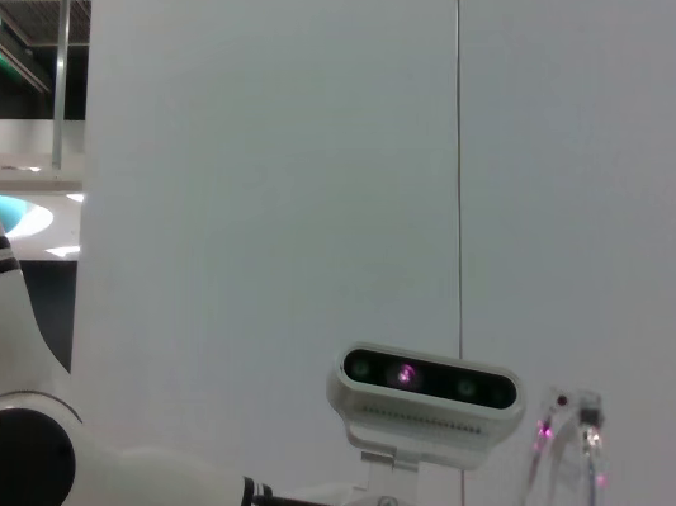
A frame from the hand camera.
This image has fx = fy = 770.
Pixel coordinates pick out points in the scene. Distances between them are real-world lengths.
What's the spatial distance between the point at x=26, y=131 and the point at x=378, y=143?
About 3.137 m

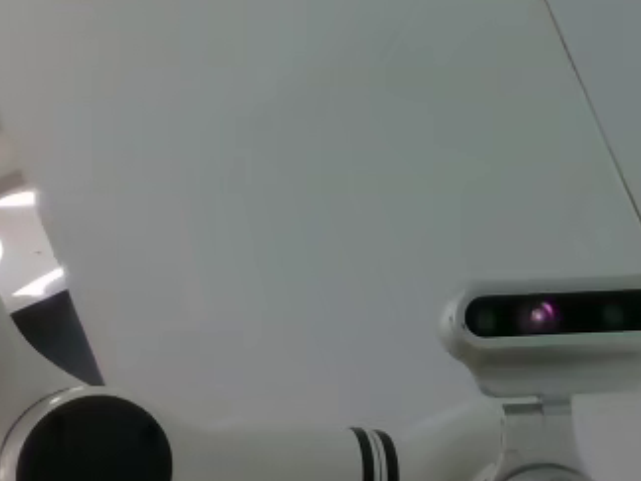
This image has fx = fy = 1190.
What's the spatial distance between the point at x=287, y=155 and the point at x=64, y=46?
About 0.179 m

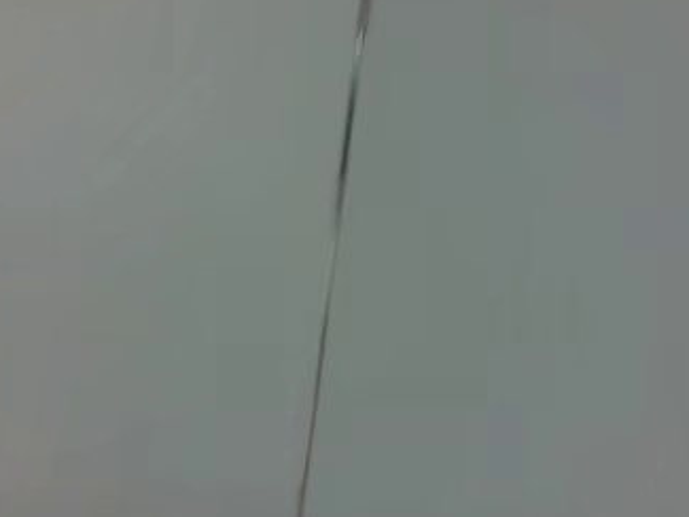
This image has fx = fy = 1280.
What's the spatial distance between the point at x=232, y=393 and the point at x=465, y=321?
About 0.162 m

